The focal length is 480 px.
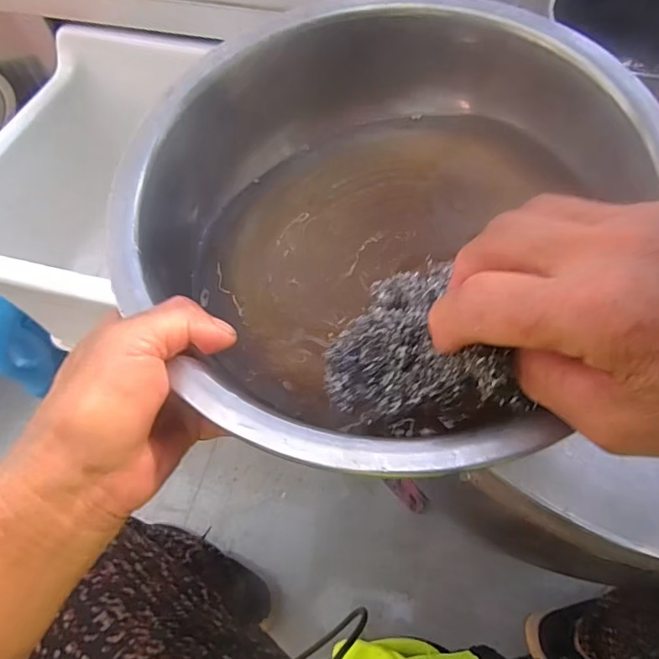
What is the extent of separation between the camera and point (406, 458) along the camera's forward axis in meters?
0.193

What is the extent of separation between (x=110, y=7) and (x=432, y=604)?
3.510ft

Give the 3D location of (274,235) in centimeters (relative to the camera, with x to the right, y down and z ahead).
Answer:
(-3.5, -6.2, 31.8)

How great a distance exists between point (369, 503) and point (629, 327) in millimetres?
814

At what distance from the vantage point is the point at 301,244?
312mm

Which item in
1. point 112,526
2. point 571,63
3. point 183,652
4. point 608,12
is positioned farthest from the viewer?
point 608,12

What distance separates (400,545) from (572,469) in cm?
61.6

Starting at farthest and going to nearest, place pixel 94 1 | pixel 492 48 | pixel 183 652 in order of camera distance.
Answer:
pixel 94 1, pixel 183 652, pixel 492 48

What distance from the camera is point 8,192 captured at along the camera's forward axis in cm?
69.2

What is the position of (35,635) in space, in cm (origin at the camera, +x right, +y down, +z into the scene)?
(-11.9, 12.4, 20.8)

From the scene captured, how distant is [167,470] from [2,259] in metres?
0.613

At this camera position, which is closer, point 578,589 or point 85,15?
point 85,15

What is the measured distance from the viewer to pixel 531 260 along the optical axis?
0.156 m

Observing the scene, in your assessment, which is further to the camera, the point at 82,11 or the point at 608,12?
the point at 82,11

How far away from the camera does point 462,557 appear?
2.644ft

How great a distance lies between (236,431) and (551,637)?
2.497 ft

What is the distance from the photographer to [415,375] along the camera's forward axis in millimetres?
213

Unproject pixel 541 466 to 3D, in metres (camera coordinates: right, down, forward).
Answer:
(0.139, 0.089, 0.311)

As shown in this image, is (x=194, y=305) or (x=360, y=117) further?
(x=360, y=117)

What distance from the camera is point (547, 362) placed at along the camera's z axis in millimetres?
168

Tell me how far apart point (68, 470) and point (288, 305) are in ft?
0.450

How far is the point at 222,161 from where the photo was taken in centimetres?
32.0

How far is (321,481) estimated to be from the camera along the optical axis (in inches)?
35.41
